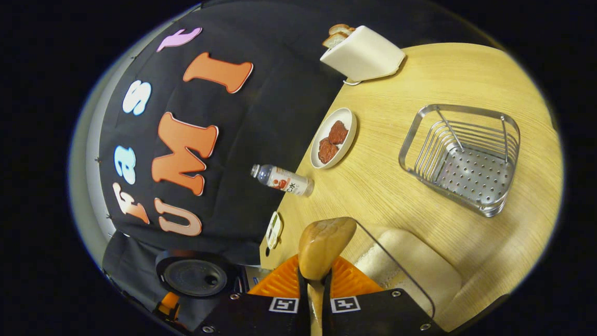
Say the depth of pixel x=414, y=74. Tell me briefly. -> The depth of pixel x=414, y=74 is 25.2cm.
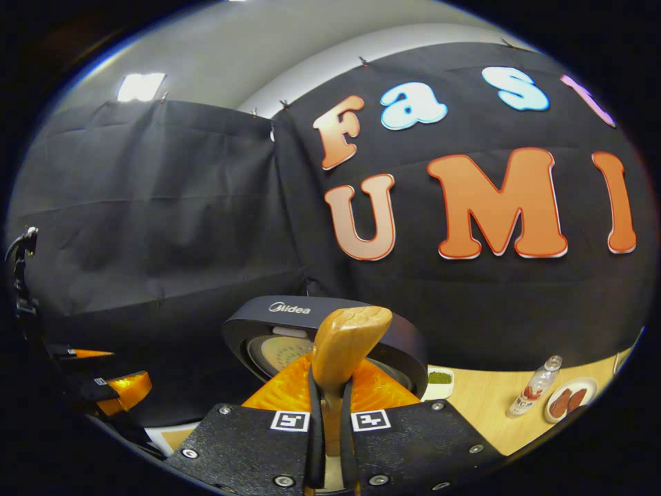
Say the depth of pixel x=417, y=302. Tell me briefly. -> The depth of pixel x=417, y=302 is 65.4cm.
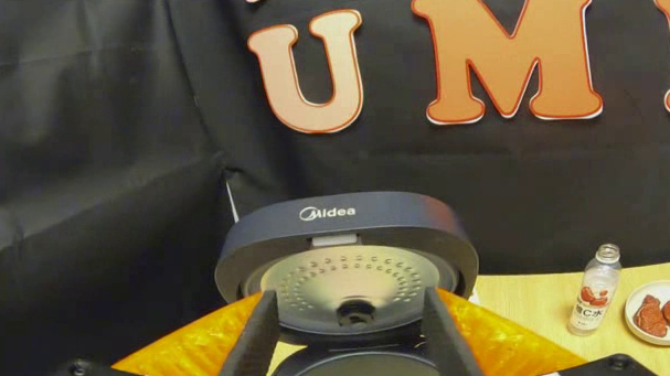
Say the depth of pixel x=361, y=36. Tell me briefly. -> The depth of pixel x=361, y=36 is 72.3cm.
